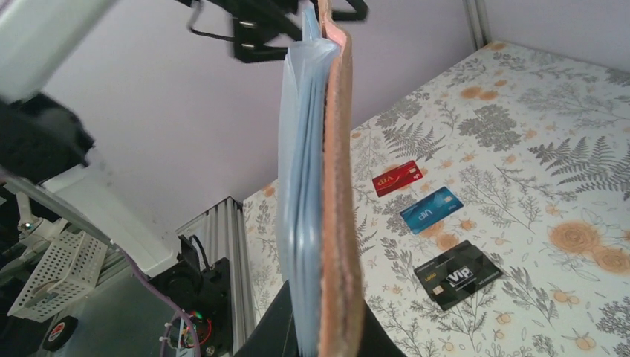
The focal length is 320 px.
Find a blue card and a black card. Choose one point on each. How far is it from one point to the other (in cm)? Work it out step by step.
Blue card: pixel (440, 204), depth ≈ 49.8 cm
Black card: pixel (460, 271), depth ≈ 41.1 cm
Offset in the image plane ≈ 8.1 cm
Depth offset = 49.8 − 41.1 = 8.7 cm
Total distance = √(offset in the image plane² + depth offset²) = √(8.1² + 8.7²) = 11.9 cm
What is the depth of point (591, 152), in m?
0.431
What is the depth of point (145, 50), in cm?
60.9
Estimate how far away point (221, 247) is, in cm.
70.4
